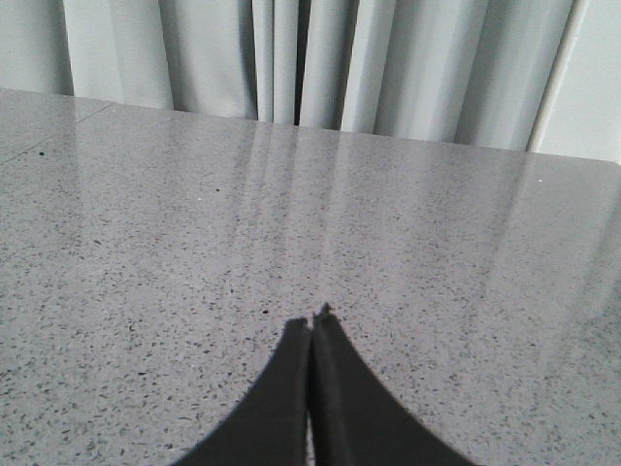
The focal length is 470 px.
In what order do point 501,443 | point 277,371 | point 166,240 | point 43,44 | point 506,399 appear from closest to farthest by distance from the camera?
point 277,371
point 501,443
point 506,399
point 166,240
point 43,44

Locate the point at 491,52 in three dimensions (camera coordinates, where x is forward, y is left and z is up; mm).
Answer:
(644, -238, 228)

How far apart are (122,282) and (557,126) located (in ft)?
1.981

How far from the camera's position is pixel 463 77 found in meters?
0.652

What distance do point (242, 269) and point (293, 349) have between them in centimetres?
21.0

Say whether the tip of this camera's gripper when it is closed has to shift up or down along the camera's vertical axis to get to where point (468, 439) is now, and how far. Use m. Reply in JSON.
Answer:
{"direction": "down", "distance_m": 0.059}

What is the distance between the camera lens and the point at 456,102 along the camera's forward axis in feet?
2.189

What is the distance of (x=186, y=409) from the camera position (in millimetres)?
198

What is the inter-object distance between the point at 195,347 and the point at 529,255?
0.857ft

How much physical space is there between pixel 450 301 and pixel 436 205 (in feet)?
0.524

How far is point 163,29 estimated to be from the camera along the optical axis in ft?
2.057

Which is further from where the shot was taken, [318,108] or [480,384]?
[318,108]

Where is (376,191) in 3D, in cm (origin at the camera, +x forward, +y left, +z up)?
(45.4, -6.0, 3.0)

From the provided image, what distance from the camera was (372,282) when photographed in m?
0.304

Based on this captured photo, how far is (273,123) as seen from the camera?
2.102 ft

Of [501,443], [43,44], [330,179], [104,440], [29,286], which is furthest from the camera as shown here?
[43,44]

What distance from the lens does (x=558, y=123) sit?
65.0cm

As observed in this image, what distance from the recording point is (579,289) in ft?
1.072

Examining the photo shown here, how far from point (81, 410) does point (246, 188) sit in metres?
0.254

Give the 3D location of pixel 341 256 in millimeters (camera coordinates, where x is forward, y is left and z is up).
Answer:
(329, -19, -23)

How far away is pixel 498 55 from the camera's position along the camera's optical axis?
0.642 metres

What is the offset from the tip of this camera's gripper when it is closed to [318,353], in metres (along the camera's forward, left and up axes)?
(-0.025, 0.000, 0.006)

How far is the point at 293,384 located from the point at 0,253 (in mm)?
271

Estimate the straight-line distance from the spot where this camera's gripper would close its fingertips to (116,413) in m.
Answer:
0.118

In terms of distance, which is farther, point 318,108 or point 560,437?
point 318,108

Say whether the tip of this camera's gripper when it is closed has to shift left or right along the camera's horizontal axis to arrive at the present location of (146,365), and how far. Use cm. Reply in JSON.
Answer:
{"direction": "left", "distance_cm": 7.7}

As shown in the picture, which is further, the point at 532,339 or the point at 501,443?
the point at 532,339
